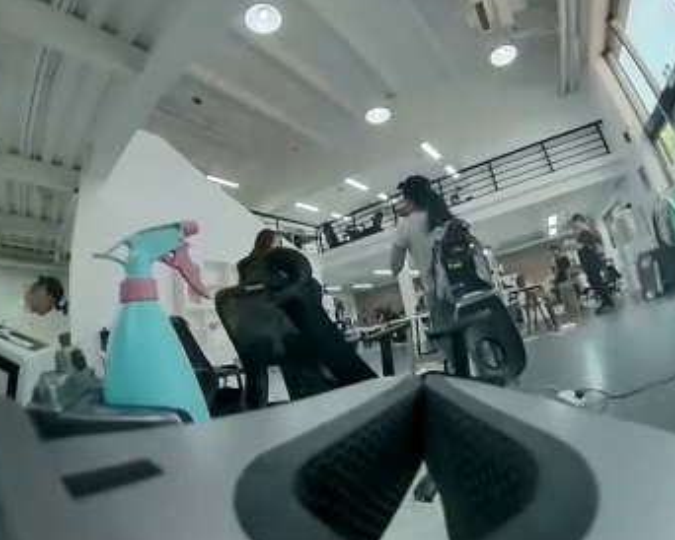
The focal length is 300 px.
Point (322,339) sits 88.7 centimeters from the camera.
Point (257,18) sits 374.6 centimeters from the camera.
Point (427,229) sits 155.4 centimeters from the camera.
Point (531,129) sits 482.4 centimeters from the camera.
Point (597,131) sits 401.8 centimeters from the camera.
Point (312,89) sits 574.9 centimeters from the camera.
